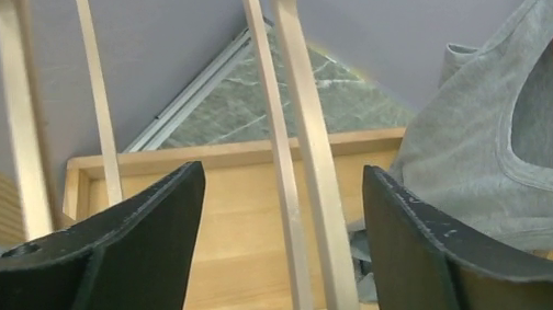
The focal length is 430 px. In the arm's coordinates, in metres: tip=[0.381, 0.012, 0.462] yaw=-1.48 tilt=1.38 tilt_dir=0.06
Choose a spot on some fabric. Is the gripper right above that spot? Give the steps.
Fabric: at (481, 152)
Spot straight below the gripper: (237, 302)
Offset right in the picture: about 0.183 m
Offset up in the picture: about 0.094 m
Picture right, in the arm's axes = (cos(yaw), sin(yaw)) = (cos(-1.48), sin(-1.48)) = (0.091, -0.996)
Picture up, in the arm's axes = (-sin(yaw), cos(yaw)) = (0.996, 0.091)
Move = offset right * picture right + offset up * picture up = 0.183 * (0.091, -0.996) + 0.094 * (0.996, 0.091) = (0.110, -0.174) m
Goal = tip + move = (0.381, 0.012) + (0.110, -0.174) = (0.491, -0.162) m
Length of the move = sqrt(0.110^2 + (-0.174)^2) = 0.206 m
Lined up (within 0.02 m)? 0.206 >= 0.02, so no
